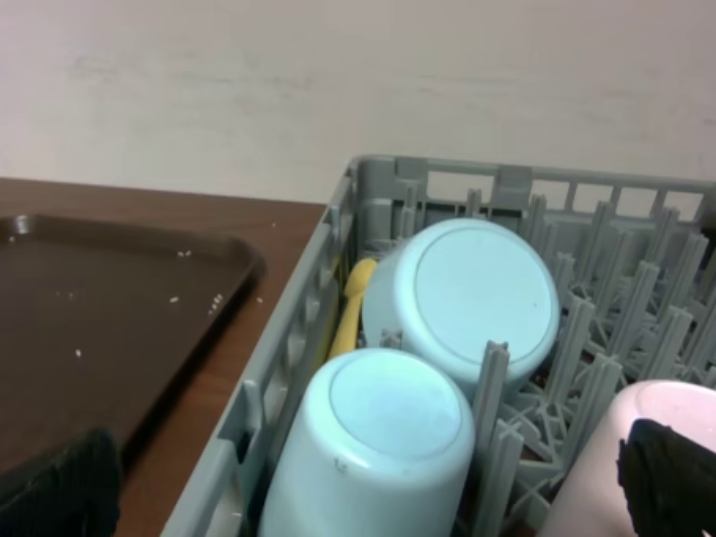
TCP aim correction toward the pink cup @ <587, 536> - 7.8 cm right and 8.2 cm down.
